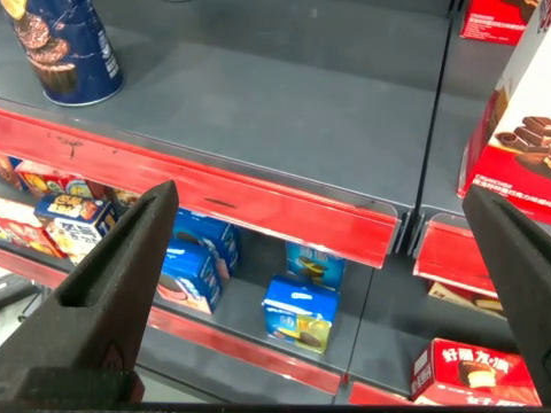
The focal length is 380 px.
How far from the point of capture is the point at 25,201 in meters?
0.70

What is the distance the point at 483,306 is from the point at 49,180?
768mm

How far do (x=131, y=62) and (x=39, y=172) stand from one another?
15.46 inches

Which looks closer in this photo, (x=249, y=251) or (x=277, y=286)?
(x=277, y=286)

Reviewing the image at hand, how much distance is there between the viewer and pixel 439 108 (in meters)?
0.32

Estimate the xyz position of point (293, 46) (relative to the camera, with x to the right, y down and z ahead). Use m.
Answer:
(0.019, -0.165, 0.385)

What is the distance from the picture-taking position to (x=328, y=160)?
0.28 meters

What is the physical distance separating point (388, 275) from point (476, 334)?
0.17m

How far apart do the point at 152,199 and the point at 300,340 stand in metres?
0.51

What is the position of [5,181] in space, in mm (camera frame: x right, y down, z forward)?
(-509, -47, 732)

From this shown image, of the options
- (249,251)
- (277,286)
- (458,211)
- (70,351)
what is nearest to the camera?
(70,351)

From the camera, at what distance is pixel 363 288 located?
0.65 metres

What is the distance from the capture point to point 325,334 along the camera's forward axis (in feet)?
1.72

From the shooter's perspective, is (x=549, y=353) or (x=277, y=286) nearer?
(x=549, y=353)

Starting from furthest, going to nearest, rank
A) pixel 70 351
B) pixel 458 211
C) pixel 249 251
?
pixel 249 251, pixel 458 211, pixel 70 351

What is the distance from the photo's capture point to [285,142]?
0.30 metres

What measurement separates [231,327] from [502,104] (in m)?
0.53

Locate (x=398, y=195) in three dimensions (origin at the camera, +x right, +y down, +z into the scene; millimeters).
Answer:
(89, -8, 264)

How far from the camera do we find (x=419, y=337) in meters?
0.59

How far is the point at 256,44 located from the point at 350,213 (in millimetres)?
228

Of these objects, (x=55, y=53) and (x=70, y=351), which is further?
(x=55, y=53)

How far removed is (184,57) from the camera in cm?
37.2

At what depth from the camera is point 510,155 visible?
0.21 metres
